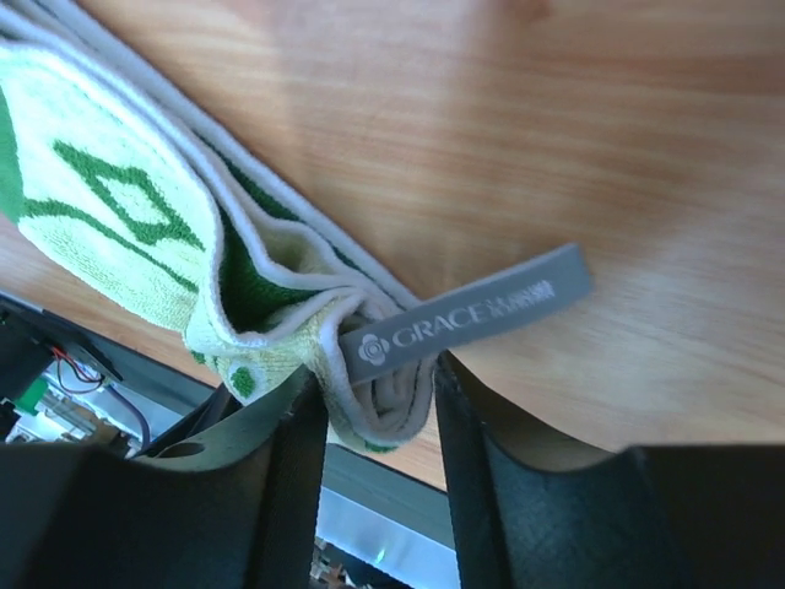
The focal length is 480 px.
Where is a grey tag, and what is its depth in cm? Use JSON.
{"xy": [510, 300], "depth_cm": 10.3}
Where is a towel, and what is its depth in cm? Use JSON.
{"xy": [126, 184], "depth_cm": 13.0}
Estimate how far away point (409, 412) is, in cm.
13.8
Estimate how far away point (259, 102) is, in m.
0.11
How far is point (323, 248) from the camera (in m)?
0.13
